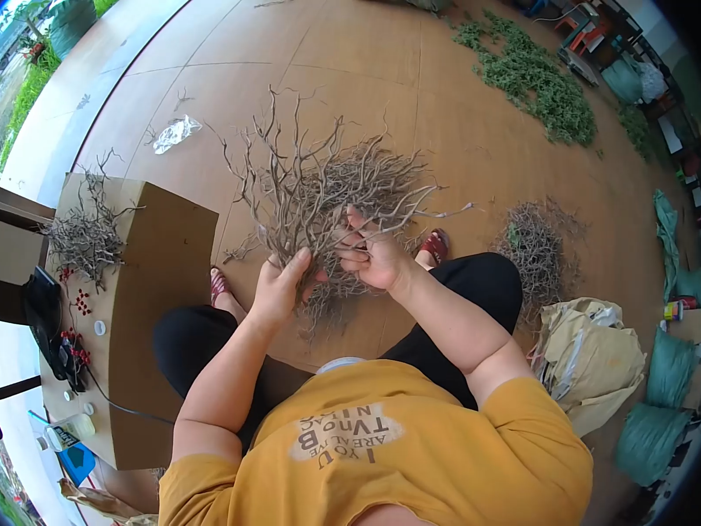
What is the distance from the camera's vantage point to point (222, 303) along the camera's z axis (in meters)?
0.757

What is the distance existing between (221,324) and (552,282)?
1.140m

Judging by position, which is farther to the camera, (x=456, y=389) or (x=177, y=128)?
(x=177, y=128)

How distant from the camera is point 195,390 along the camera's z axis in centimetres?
30.7

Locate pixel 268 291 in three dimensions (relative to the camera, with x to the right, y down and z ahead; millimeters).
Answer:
(-107, 37, 340)

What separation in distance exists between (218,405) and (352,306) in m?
0.575

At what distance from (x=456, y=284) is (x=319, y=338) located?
0.491 meters

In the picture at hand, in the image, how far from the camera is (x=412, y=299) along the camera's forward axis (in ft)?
1.225

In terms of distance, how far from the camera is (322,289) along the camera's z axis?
80.2 centimetres

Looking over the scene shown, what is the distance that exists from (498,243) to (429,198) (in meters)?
0.316

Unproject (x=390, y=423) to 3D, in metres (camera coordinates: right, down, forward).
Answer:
(0.048, 0.179, 0.261)

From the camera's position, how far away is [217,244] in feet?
2.732

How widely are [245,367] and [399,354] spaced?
12.56 inches

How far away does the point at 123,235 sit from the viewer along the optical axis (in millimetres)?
406

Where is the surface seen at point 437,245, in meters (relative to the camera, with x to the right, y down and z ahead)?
(0.290, -0.058, 0.866)

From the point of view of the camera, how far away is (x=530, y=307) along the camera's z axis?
0.871 metres

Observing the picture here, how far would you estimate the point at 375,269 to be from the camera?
0.376 m

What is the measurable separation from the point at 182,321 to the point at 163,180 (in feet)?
2.496

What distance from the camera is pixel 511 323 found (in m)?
0.427
